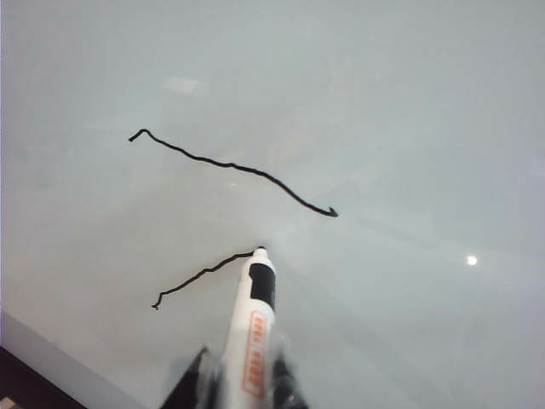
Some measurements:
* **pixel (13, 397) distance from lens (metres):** 0.453
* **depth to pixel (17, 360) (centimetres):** 48.9
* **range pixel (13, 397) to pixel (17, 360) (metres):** 0.050
